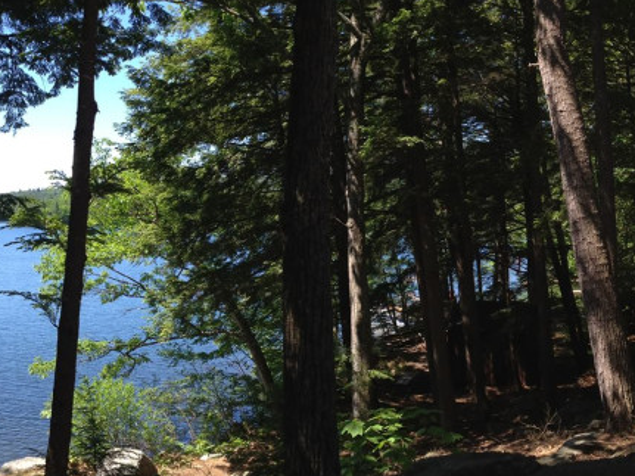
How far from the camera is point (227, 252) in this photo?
49.8 ft

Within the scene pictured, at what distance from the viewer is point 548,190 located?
50.5ft

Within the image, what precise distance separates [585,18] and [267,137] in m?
6.61

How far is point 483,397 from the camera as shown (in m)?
16.2

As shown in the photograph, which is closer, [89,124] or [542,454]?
[89,124]

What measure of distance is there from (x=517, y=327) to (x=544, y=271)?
2962 millimetres

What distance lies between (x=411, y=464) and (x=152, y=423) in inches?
480

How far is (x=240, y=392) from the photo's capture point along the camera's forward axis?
17.0 m

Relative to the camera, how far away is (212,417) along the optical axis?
16.2m

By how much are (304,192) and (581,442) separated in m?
4.72

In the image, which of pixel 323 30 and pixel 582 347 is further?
pixel 582 347

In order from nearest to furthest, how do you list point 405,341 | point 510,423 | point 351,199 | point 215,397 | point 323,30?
point 323,30 → point 351,199 → point 510,423 → point 215,397 → point 405,341

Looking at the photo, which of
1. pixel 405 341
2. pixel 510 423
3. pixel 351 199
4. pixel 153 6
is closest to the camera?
pixel 153 6

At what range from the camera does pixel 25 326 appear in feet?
143

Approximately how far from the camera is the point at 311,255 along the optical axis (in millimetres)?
7124

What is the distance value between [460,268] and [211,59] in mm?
7079

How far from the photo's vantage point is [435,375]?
1564 cm

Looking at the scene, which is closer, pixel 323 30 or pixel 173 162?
pixel 323 30

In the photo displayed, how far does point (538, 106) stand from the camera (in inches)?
635

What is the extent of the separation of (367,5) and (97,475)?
9050 mm

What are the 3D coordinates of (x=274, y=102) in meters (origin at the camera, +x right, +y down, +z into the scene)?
(-0.81, -2.57, 14.71)

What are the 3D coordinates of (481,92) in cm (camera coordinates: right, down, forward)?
(347, -309, 1638)

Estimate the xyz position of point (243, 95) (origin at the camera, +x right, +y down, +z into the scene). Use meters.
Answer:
(-1.37, -2.66, 14.48)
